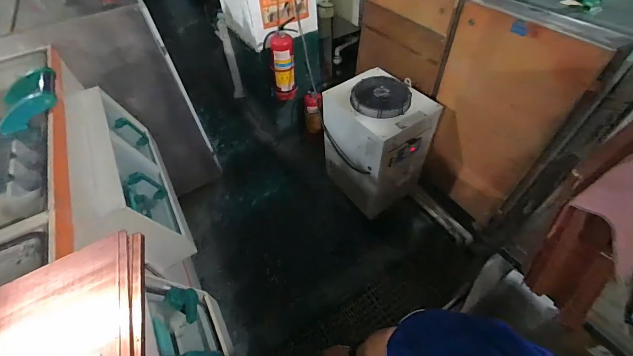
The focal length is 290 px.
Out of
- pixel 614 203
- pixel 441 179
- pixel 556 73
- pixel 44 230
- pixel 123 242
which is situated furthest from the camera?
pixel 441 179

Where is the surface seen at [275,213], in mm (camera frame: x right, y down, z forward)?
(-296, 255, 2107)

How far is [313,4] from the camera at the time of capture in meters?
1.75

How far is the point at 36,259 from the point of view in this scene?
1.751 feet

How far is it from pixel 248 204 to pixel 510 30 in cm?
174.2

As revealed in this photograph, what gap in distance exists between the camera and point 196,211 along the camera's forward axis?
1.99m

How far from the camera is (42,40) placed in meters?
1.10

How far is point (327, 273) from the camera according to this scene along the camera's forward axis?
1692 millimetres

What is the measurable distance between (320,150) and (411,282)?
3.576 feet

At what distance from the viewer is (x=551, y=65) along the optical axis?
1.04 m

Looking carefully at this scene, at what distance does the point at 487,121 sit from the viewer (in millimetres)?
1388

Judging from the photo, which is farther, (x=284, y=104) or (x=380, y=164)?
(x=284, y=104)

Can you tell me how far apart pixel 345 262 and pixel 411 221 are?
55.7 centimetres

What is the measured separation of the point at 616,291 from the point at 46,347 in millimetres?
1175

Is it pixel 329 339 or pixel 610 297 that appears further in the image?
pixel 329 339

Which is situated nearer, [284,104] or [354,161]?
[354,161]

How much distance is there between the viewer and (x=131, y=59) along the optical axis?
1.51 metres

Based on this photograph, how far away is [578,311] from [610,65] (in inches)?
29.24

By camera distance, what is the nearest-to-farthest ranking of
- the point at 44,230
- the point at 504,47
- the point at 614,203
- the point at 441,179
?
1. the point at 44,230
2. the point at 614,203
3. the point at 504,47
4. the point at 441,179

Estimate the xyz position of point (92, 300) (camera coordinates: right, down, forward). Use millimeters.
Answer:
(-286, 156, 369)

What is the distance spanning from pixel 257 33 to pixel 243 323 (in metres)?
1.59

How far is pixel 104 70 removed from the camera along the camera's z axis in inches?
50.78

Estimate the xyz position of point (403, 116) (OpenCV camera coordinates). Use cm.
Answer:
(39.1, -27.4, 129.6)
